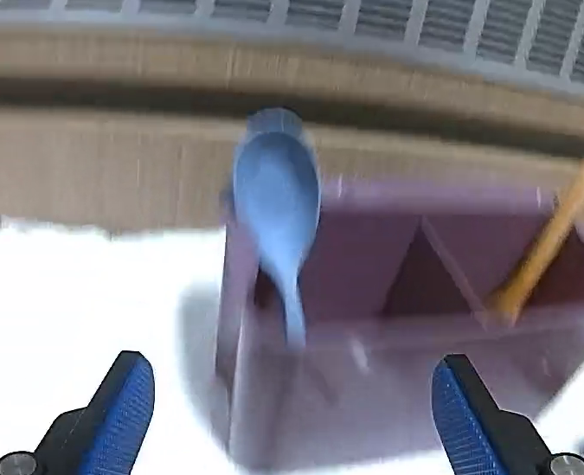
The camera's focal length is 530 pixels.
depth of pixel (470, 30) Its depth is about 253 millimeters.
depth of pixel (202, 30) Its depth is about 238 millimeters.
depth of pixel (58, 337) Its depth is about 211 millimeters.
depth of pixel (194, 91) Its depth is about 257 millimeters.
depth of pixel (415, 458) Its depth is about 198 millimeters.
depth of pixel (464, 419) Its depth is about 89 millimeters.
